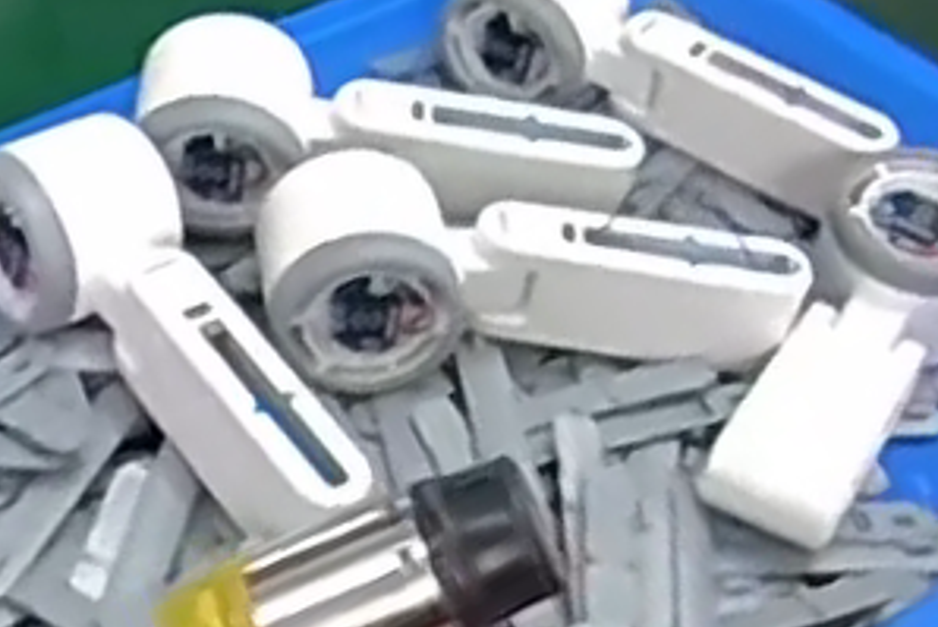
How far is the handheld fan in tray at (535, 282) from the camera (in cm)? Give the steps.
Opposite edges: (259, 271), (814, 271)
True size ≈ 17.1 cm
Size in pixels = 814 − 259 = 555 px
Focal length ≈ 1820 px
Distance = focal length × true size / size in pixels = 1820 × 17.1 / 555 = 56.1 cm
